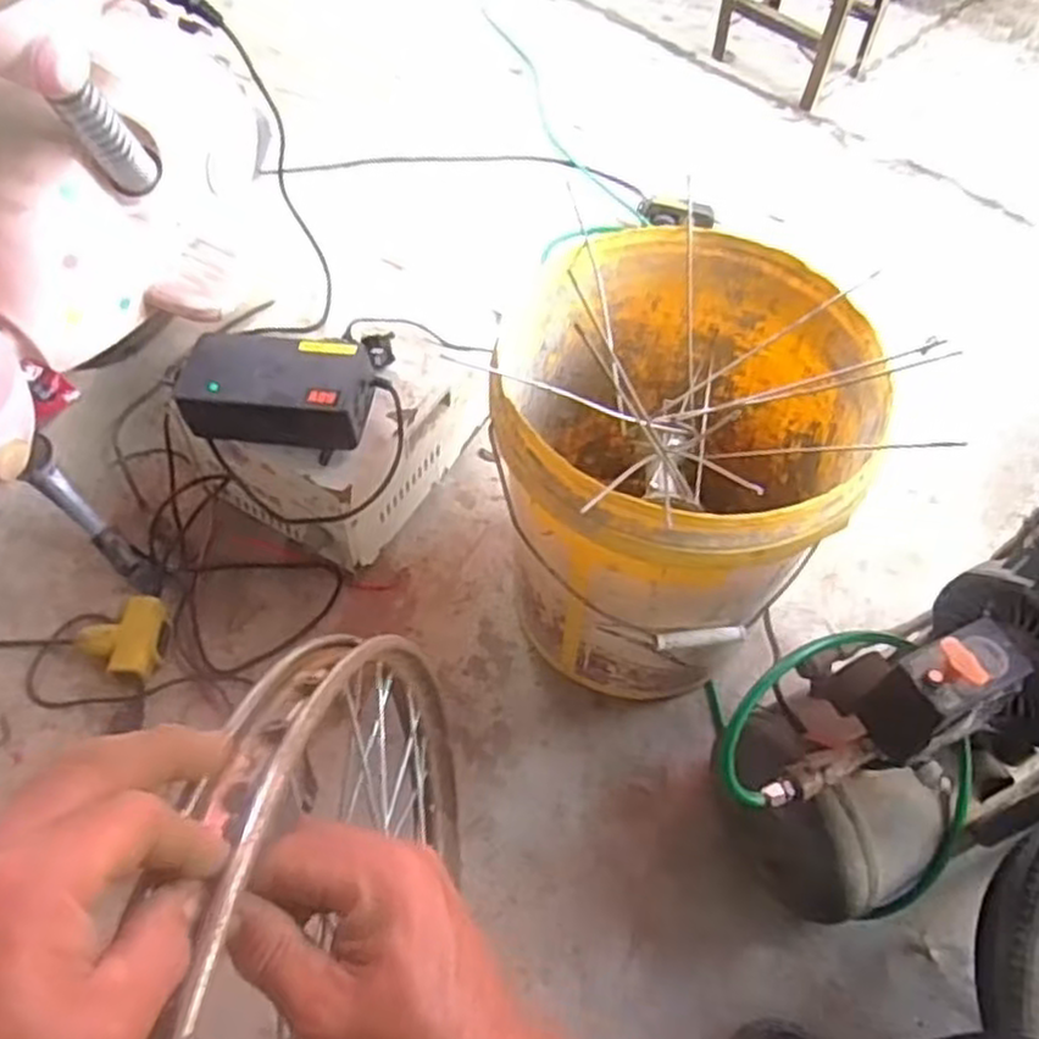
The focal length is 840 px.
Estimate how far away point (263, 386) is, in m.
0.785
